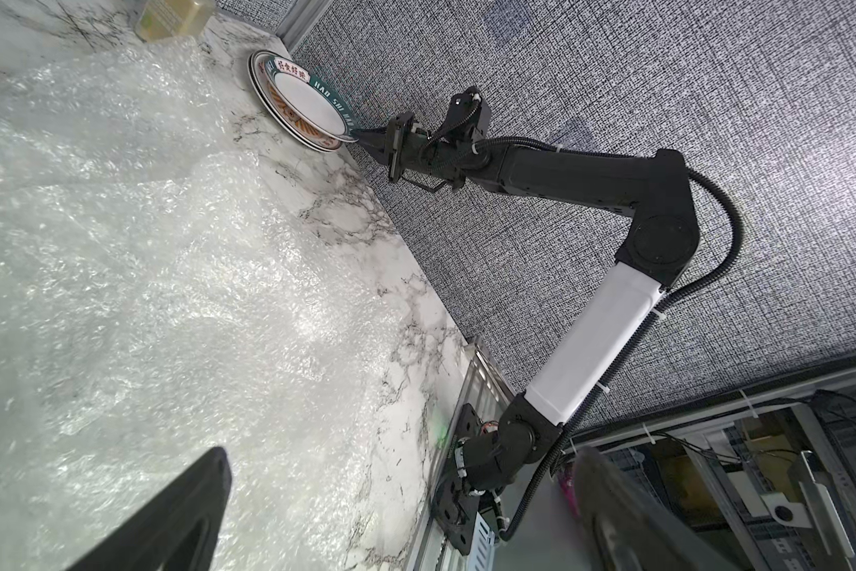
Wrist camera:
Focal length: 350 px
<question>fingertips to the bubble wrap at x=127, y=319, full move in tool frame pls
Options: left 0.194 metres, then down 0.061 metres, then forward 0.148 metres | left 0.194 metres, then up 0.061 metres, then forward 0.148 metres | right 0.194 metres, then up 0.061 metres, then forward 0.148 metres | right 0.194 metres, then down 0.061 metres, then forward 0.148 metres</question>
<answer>left 0.194 metres, then down 0.061 metres, then forward 0.148 metres</answer>
